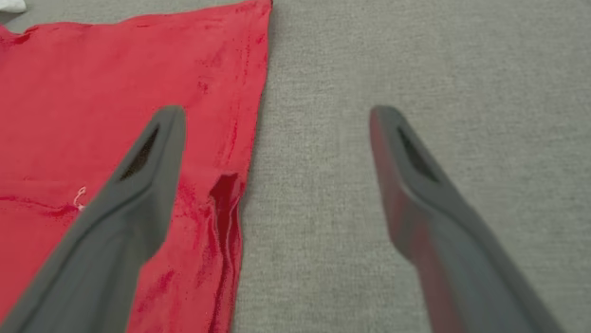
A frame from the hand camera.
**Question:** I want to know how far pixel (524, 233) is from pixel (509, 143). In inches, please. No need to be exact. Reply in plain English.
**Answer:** approx 2 inches

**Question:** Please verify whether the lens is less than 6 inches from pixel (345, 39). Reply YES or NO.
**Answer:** NO.

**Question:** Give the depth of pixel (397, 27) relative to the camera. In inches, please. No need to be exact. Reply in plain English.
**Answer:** Pixel (397, 27) sits about 12 inches away.

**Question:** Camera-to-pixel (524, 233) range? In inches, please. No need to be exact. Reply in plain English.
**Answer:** Its depth is about 8 inches.

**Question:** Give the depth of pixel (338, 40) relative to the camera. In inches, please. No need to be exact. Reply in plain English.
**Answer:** 12 inches or so.

